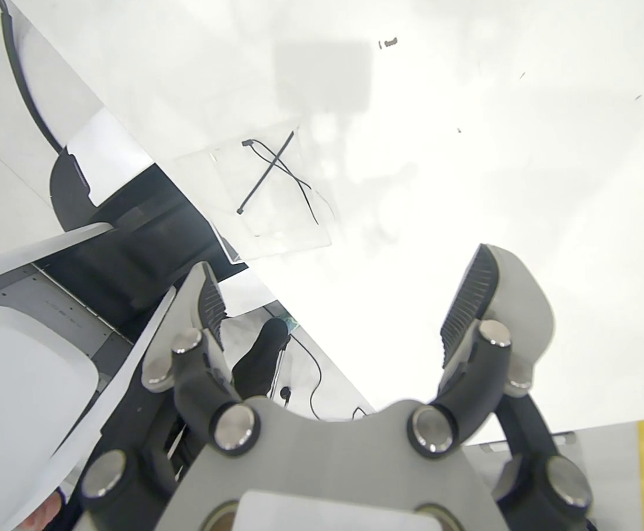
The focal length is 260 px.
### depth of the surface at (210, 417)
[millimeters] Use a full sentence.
In camera coordinates, the surface at (210, 417) has a depth of 67 millimeters.

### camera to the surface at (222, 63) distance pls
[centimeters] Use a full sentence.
Looking through the camera, the surface at (222, 63) is about 18.0 centimeters away.

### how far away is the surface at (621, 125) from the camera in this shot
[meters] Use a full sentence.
The distance from the camera to the surface at (621, 125) is 0.159 meters.

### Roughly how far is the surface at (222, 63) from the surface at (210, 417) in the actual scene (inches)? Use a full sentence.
The direct distance between the surface at (222, 63) and the surface at (210, 417) works out to 8.6 inches.

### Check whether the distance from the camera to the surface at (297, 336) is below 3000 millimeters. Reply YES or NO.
YES

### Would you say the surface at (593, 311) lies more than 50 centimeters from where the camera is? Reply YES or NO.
NO

